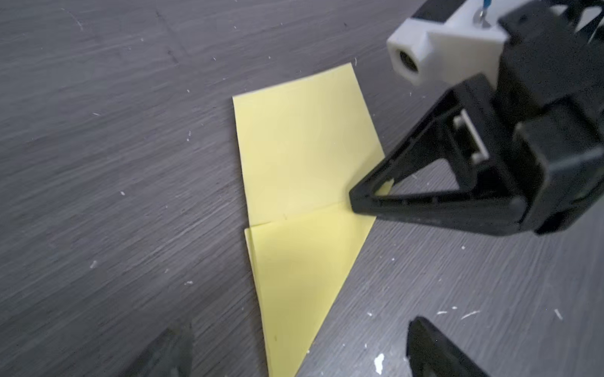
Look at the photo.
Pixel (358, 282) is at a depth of 19 cm.
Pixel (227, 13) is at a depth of 26 cm.
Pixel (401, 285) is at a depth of 20 cm.
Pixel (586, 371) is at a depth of 21 cm.
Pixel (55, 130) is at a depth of 17 cm.
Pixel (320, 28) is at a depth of 30 cm.
